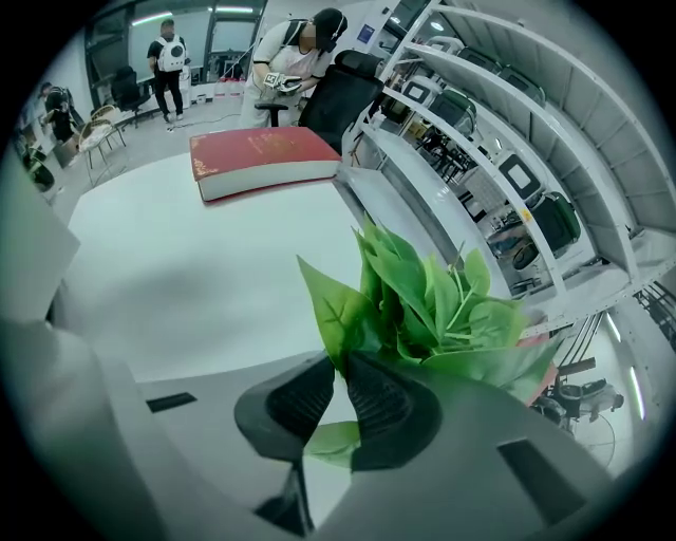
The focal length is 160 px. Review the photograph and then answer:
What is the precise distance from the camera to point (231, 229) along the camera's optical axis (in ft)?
0.66

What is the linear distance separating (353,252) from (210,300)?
0.22 meters

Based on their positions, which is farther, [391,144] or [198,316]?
[391,144]

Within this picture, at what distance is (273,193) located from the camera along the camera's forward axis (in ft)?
0.84

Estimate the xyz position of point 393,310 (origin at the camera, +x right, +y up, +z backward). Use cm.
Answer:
(3.8, -2.8, -11.0)

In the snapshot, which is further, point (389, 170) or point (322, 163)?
point (389, 170)

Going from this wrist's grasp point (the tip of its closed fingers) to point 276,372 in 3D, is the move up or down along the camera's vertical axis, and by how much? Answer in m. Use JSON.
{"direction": "down", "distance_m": 0.061}

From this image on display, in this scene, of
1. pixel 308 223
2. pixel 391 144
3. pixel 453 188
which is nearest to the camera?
pixel 308 223

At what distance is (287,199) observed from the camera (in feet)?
0.86

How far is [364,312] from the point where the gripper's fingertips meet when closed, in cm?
3.5

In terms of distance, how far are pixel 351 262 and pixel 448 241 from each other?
159.9 centimetres

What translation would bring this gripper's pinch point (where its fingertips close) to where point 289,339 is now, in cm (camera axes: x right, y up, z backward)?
(-5.4, -2.8, -7.2)

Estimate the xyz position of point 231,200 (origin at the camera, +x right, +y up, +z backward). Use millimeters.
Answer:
(-178, 118, -219)

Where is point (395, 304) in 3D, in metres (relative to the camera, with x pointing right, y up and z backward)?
(0.039, -0.024, -0.110)

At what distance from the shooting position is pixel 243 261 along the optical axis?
19.2 cm

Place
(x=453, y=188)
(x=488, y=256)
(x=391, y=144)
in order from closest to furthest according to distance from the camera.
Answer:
(x=488, y=256), (x=391, y=144), (x=453, y=188)

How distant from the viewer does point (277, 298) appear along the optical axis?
0.19 m

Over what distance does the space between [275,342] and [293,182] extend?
0.938ft

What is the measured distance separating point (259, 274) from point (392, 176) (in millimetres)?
2014

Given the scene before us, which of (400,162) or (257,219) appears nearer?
(257,219)

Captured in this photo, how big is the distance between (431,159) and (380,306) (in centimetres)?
444.7

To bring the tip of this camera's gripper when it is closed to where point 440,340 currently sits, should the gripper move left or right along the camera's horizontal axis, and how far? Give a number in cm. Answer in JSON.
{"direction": "right", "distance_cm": 7.7}

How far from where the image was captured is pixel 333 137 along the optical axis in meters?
0.77

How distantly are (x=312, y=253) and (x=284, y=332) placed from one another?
0.392 feet

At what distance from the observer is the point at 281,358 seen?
165mm

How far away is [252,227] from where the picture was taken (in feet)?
0.71

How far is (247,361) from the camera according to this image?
0.15 meters
